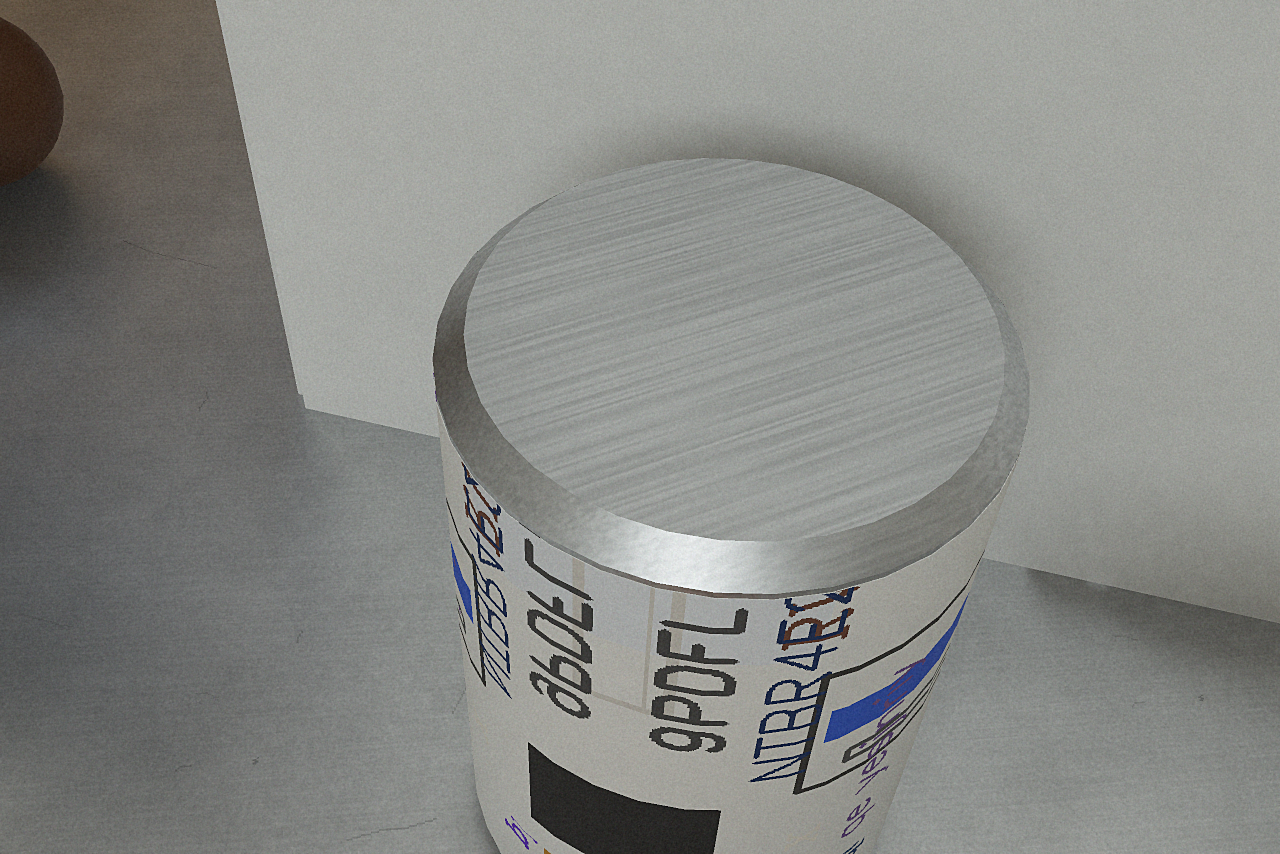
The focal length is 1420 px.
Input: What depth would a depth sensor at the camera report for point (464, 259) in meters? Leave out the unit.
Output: 0.264
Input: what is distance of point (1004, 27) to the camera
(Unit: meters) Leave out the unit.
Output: 0.203
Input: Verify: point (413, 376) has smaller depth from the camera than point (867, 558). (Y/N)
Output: N.
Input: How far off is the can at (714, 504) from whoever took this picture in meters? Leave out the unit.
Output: 0.155
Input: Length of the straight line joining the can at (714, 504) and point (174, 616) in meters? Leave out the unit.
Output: 0.155
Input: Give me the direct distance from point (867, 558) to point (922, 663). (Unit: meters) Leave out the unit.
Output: 0.034
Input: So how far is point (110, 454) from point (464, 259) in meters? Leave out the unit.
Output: 0.094
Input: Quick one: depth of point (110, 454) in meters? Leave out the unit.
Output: 0.298
